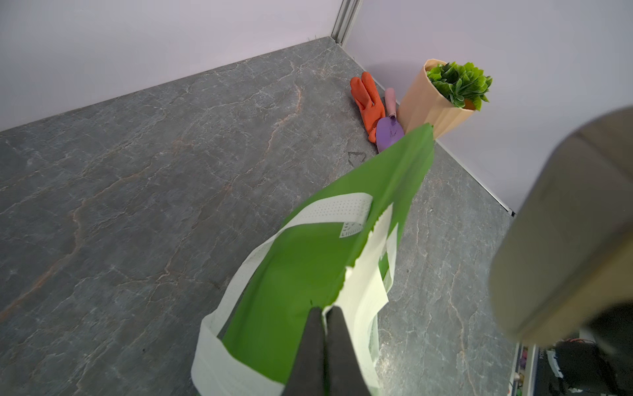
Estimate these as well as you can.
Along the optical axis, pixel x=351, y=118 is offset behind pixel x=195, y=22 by 13.5 centimeters.
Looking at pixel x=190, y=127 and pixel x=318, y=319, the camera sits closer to pixel x=318, y=319.
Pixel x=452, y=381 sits 31.4 centimeters from the camera.
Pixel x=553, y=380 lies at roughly 34.9 centimeters from the camera.
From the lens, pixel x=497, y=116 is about 48.9 centimeters away.
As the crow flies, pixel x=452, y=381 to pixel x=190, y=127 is 52.5 centimeters.
